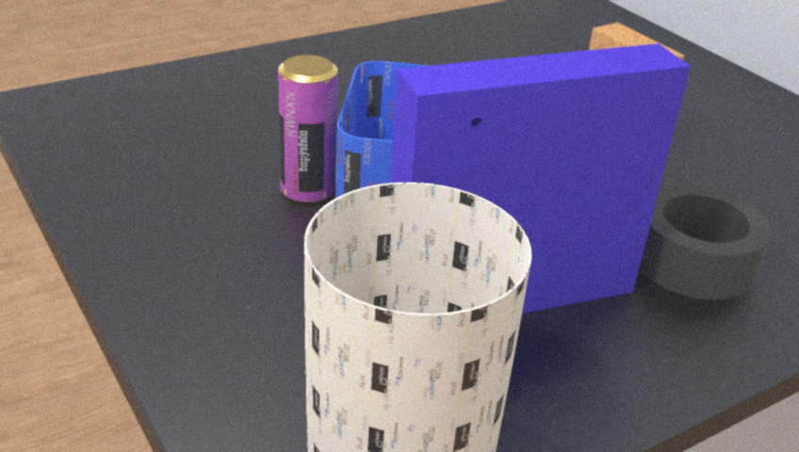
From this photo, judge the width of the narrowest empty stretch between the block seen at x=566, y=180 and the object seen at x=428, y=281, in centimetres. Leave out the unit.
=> 5.0
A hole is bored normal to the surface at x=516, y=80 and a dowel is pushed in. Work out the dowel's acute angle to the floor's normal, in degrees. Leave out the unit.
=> 2
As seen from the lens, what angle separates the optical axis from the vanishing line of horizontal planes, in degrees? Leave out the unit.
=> 34
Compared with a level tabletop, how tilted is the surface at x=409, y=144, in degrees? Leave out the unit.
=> 90
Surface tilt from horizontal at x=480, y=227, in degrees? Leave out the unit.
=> 90
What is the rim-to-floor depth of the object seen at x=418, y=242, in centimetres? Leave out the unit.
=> 17.1
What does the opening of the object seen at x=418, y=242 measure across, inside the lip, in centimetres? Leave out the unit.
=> 13.1
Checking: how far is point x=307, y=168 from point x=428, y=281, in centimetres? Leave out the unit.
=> 26.4
